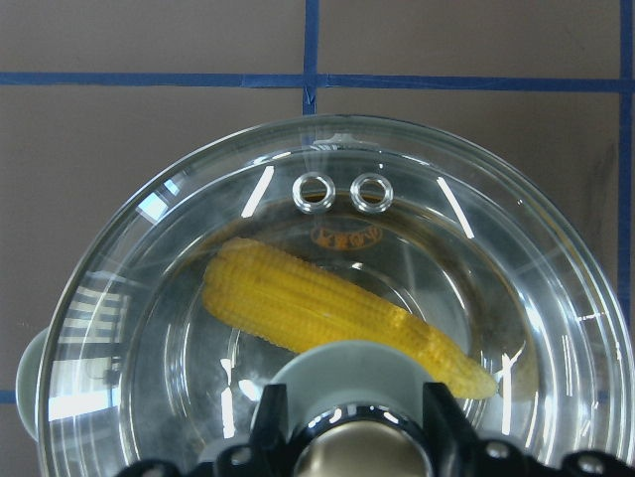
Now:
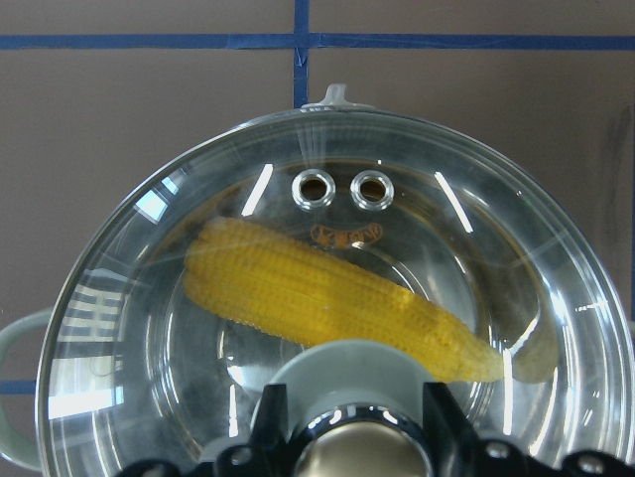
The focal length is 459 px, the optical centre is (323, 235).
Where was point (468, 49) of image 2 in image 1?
[464, 90]
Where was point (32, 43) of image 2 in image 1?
[62, 79]
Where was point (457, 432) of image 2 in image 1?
on the gripper
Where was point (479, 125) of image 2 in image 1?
hidden
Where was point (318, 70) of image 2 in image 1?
[325, 107]
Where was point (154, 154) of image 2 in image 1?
hidden
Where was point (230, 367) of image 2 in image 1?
[241, 378]
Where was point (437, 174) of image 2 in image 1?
[431, 209]
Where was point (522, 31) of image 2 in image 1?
[513, 74]
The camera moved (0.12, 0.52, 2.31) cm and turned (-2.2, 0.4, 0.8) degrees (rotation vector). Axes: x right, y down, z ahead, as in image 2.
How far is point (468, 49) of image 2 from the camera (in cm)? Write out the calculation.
In image 1: (464, 90)
Lens distortion: small
Corrected for the turn = (464, 90) rotated by (2.2, -0.4, -0.8) degrees = (460, 69)
Shift in y = 69 − 49 = 20 px
Pixels from centre = 69 − 235 = -166 px
Depth = (focal length × move down − pixels from centre × move ahead) / shift = (459 × 0.52 − (-166) × 2.31) / 20 = (238.68 − (-383.46)) / 20 = 622.14 / 20 = 31.1 cm
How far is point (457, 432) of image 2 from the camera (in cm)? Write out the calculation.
In image 1: it moves with the camera, so can't triangulate
Estimated depth ≈ 12.2 cm
